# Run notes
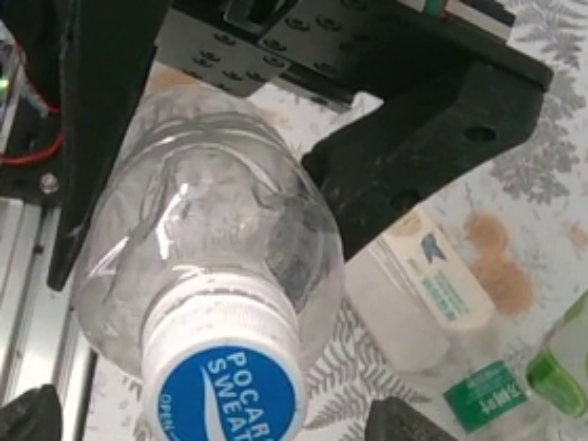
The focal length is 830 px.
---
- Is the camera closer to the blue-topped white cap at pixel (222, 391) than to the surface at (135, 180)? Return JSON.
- {"value": true}
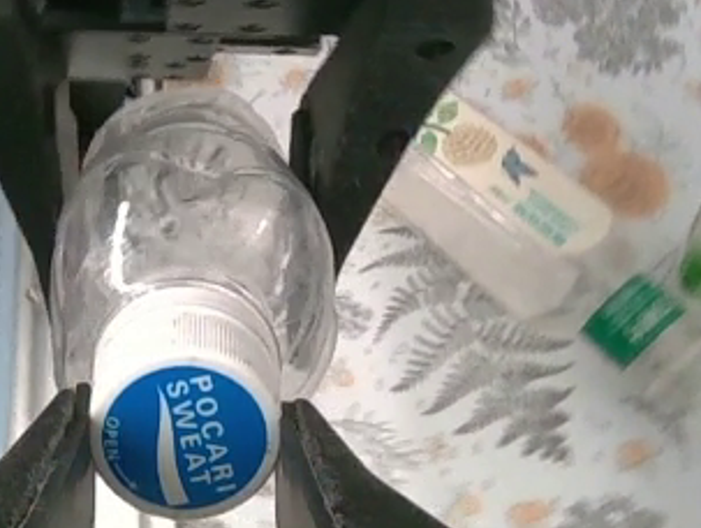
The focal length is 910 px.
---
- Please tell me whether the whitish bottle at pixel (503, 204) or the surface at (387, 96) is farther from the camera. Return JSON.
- {"value": "whitish bottle at pixel (503, 204)"}
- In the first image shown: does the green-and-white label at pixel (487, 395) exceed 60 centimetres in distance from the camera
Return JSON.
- {"value": false}
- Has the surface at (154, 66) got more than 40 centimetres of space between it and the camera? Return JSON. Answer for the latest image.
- {"value": false}
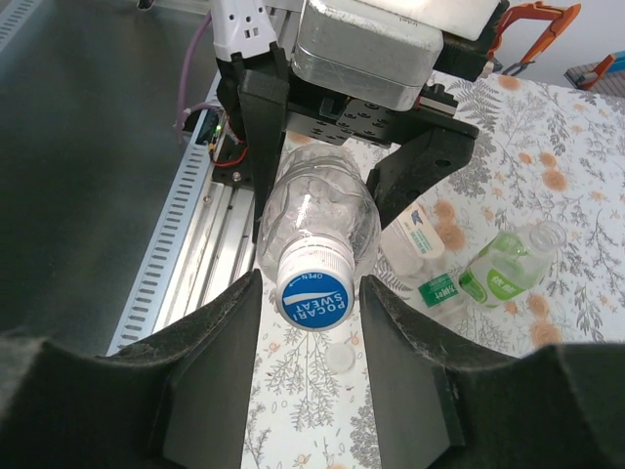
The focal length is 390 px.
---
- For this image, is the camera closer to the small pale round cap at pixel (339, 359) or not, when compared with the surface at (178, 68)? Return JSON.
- {"value": true}
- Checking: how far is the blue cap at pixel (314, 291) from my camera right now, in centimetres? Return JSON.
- {"value_cm": 13.9}
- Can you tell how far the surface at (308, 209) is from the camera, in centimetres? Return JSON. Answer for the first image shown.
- {"value_cm": 19.6}
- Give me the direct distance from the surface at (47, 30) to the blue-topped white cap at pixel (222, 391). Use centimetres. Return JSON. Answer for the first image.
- {"value_cm": 39.1}
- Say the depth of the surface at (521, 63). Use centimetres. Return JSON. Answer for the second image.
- {"value_cm": 57.8}
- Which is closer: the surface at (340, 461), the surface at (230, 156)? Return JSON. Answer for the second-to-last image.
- {"value": "surface at (340, 461)"}
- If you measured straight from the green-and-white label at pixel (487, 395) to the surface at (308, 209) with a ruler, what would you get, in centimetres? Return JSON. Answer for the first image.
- {"value_cm": 30.9}
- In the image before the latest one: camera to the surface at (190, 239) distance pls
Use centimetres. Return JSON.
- {"value_cm": 17.6}
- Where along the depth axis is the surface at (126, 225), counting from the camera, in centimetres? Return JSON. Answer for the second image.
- {"value_cm": 17.9}
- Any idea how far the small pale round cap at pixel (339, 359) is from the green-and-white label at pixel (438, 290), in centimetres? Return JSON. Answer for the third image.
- {"value_cm": 14.0}
